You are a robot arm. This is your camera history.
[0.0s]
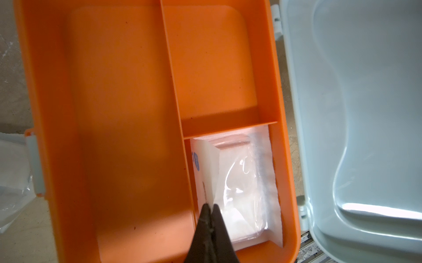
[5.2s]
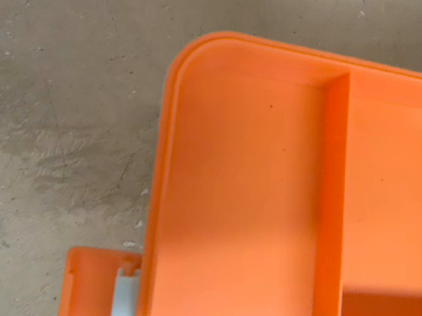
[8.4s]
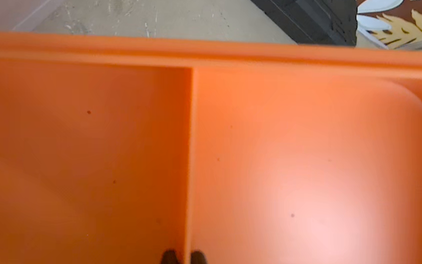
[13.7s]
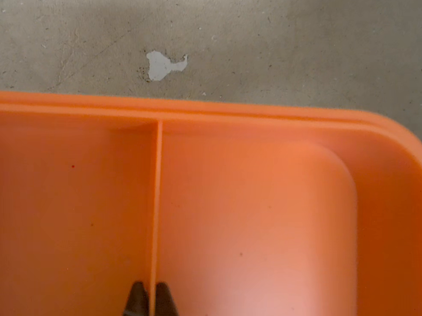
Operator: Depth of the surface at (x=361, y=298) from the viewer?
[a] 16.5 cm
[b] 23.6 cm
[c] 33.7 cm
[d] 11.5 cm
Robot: d
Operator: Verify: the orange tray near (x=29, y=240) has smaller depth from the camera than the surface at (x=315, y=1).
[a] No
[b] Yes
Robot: b
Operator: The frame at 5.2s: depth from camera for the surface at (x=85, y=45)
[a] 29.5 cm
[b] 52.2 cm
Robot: a
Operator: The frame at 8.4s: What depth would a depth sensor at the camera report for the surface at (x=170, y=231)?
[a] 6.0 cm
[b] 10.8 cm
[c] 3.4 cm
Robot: b
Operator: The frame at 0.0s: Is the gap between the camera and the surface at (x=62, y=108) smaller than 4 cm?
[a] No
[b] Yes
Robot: a
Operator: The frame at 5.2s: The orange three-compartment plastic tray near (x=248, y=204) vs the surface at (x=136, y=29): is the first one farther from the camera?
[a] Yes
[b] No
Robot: b
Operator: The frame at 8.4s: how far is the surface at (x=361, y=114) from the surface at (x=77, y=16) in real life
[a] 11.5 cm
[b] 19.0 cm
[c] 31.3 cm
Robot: c
